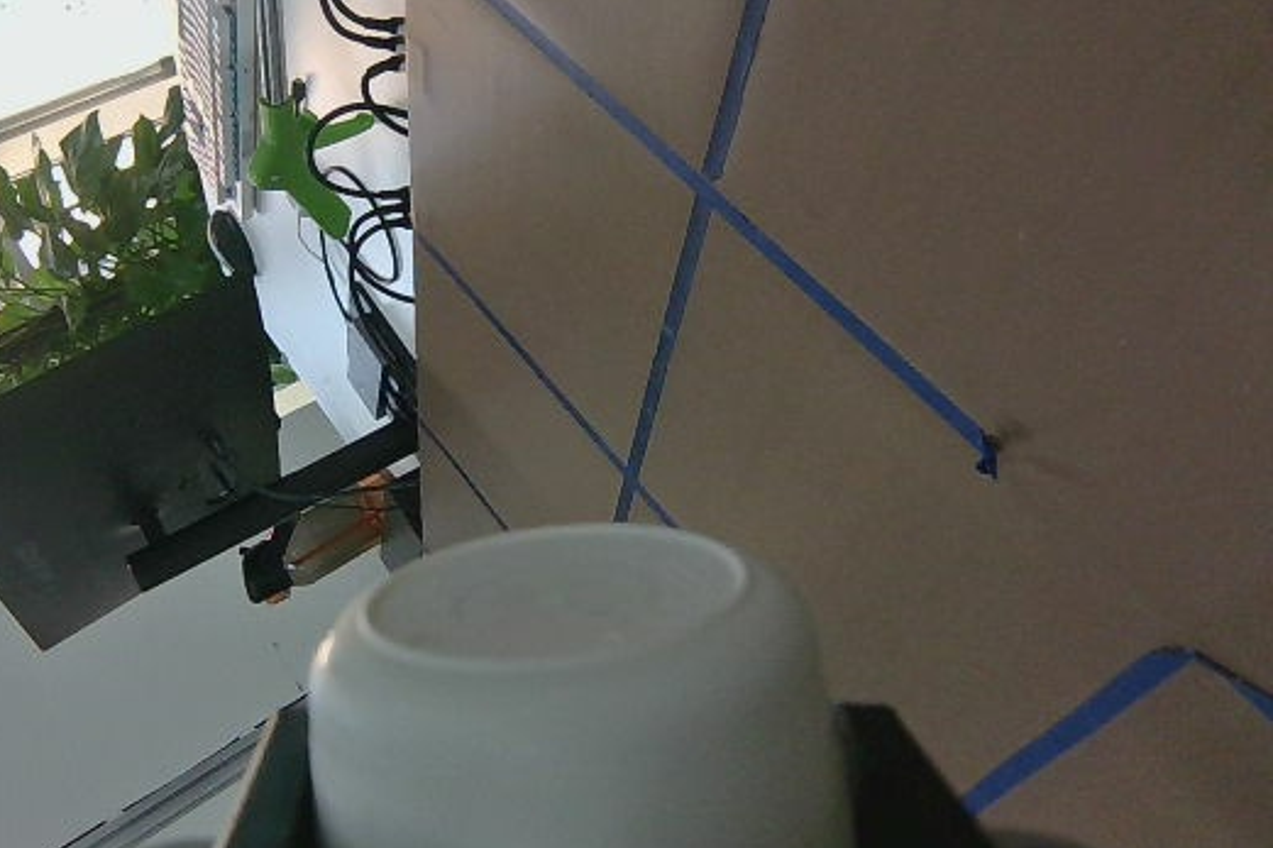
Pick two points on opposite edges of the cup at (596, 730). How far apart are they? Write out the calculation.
True size ≈ 5.5 cm
Endpoints: (311, 730), (836, 730)
Apparent size = 836 − 311 = 525 px
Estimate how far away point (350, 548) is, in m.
1.389
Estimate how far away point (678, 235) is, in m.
0.515
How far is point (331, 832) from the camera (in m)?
0.118
